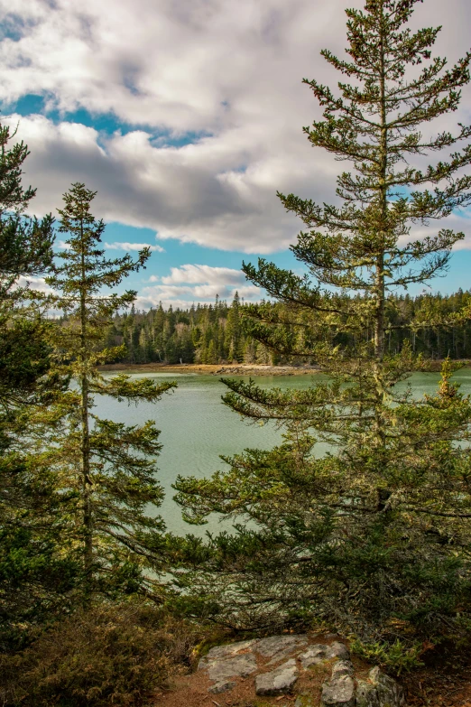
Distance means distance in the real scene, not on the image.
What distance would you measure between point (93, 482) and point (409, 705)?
6.15 m

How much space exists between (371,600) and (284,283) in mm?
4307

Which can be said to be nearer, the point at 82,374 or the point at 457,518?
the point at 457,518

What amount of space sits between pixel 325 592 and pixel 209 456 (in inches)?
609

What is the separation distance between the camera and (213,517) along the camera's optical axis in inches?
528

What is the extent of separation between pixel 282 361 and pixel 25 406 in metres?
4.20

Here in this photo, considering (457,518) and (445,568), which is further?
(457,518)

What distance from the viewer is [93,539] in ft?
27.7

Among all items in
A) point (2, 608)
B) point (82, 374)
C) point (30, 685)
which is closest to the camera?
point (30, 685)

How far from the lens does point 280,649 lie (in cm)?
455

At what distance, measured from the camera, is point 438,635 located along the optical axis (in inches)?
183

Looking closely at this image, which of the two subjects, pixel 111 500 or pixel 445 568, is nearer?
pixel 445 568

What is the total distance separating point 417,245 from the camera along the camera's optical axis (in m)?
5.84

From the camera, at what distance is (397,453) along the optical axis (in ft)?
17.1

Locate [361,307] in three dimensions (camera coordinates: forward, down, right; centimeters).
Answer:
(596, -72, 198)

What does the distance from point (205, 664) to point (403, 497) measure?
3.23 meters

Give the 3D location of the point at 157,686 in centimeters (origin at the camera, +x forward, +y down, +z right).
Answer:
(414, 364, -85)

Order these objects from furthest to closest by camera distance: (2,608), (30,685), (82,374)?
1. (82,374)
2. (2,608)
3. (30,685)

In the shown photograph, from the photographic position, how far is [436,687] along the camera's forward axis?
371cm

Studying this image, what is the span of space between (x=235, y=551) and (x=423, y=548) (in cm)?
244

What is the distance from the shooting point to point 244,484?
6.11 metres

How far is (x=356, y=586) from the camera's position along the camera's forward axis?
4.76 metres

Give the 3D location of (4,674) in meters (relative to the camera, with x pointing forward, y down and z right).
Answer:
(3.89, 3.29, -2.37)
